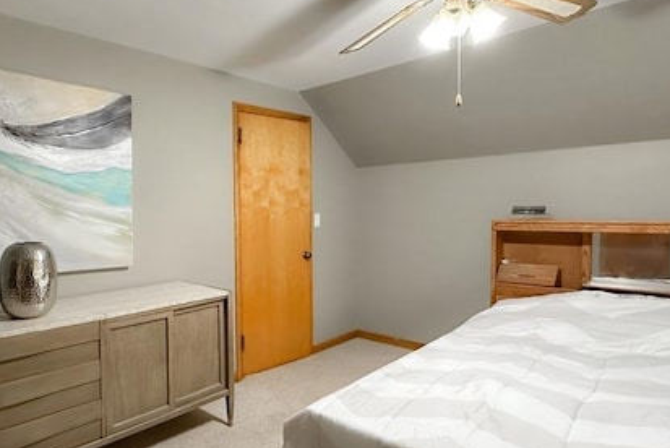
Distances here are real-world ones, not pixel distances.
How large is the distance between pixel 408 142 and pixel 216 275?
1.95 meters

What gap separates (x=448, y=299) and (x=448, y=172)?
3.47ft

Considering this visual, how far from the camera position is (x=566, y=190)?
3.41 meters

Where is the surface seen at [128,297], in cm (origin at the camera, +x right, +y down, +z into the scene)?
(-112, 40, 224)

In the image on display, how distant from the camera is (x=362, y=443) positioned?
4.56 ft

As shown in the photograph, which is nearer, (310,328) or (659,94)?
(659,94)

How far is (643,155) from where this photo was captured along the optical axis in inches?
124

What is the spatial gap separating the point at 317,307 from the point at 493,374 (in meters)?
2.26

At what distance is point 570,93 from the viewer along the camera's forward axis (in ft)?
9.94

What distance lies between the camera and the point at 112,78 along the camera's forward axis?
2441 millimetres

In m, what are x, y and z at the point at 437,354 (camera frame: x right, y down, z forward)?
(0.44, 0.59, 2.06)

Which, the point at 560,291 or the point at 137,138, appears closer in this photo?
the point at 137,138

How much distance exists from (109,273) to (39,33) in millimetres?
1326

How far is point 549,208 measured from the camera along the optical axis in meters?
3.46

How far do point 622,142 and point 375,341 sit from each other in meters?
2.44

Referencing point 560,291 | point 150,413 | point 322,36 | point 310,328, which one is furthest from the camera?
point 310,328

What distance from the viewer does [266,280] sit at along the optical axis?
3.44m

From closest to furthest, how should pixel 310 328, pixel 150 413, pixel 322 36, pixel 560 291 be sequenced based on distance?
pixel 150 413, pixel 322 36, pixel 560 291, pixel 310 328

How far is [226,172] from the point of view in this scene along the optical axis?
10.2 ft

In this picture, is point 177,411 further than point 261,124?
No

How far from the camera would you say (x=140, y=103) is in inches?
102

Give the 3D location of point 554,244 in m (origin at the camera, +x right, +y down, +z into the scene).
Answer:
(1.51, 0.15, 3.39)

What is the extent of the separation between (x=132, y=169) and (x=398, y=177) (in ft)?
7.88
